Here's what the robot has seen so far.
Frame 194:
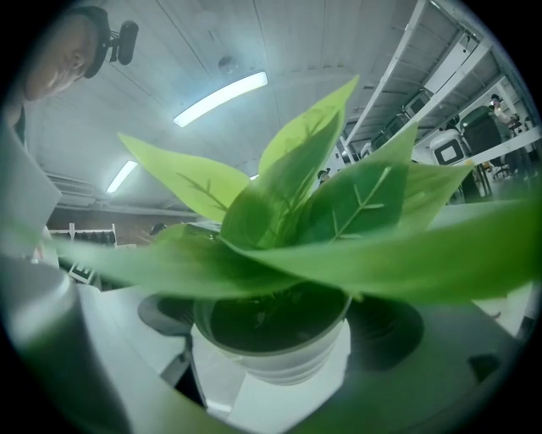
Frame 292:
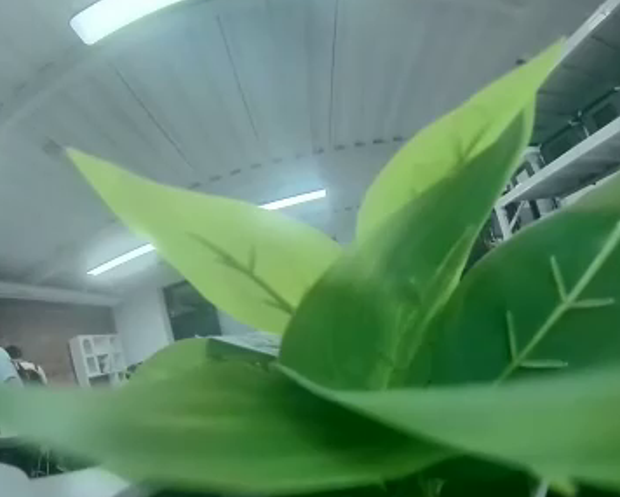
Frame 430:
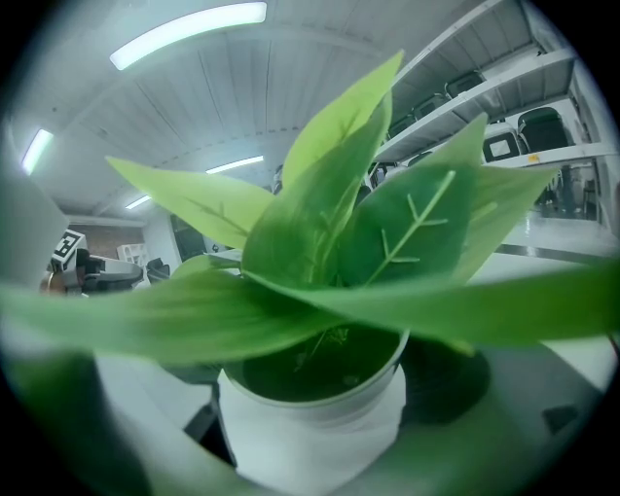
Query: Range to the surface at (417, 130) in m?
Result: approximately 0.73 metres
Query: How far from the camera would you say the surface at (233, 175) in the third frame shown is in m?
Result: approximately 3.53 metres
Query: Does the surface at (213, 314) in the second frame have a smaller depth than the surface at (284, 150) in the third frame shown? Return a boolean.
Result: false
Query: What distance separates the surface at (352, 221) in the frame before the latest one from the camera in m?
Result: approximately 4.88 metres
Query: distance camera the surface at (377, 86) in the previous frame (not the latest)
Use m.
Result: approximately 2.27 metres
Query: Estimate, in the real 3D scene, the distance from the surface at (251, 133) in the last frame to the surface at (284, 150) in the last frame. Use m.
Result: approximately 1.07 metres
